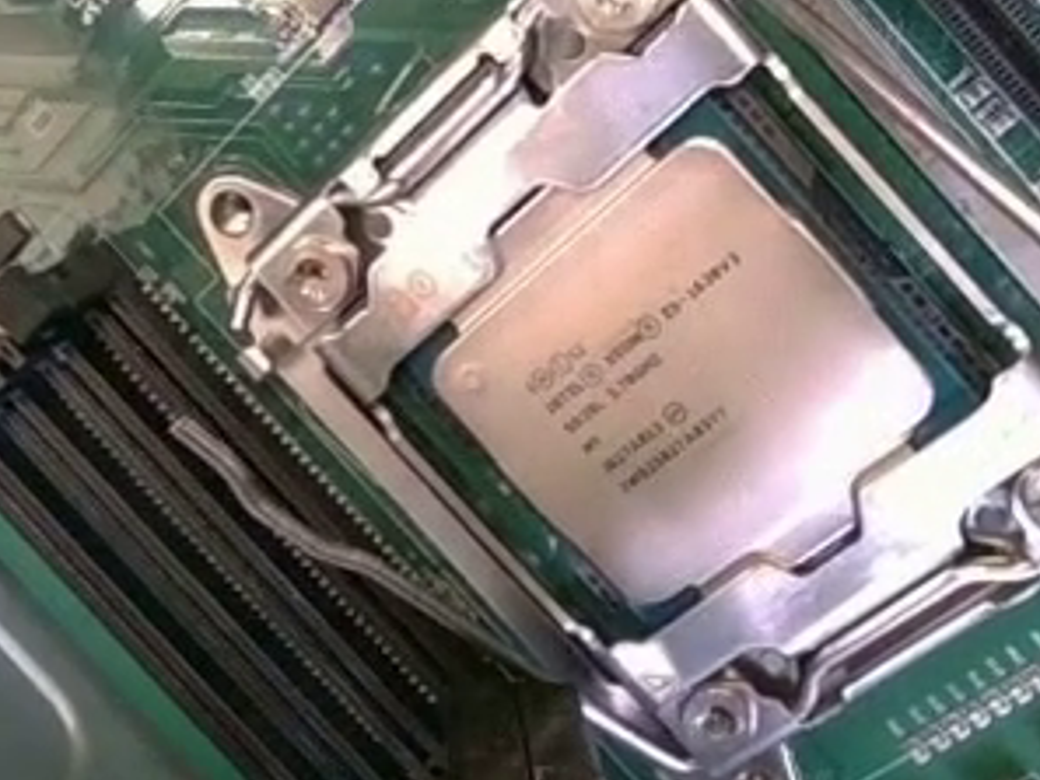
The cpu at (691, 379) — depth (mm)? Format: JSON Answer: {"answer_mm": 150}
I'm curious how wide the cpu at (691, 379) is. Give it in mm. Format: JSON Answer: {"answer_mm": 46}
